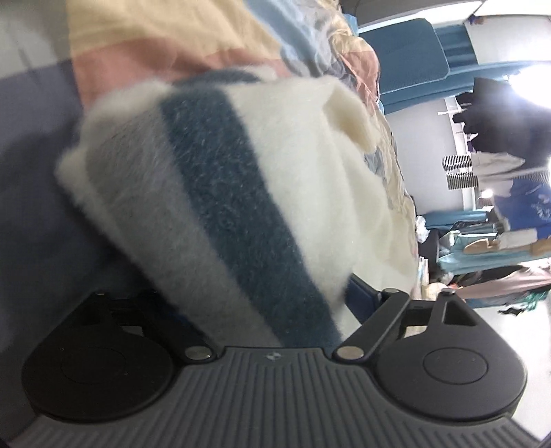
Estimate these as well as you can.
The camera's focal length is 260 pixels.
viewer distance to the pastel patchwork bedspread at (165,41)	12 centimeters
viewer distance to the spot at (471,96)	121 centimeters
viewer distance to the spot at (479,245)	131 centimeters
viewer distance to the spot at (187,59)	13 centimeters
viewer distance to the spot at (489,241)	127 centimeters
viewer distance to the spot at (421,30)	90 centimeters
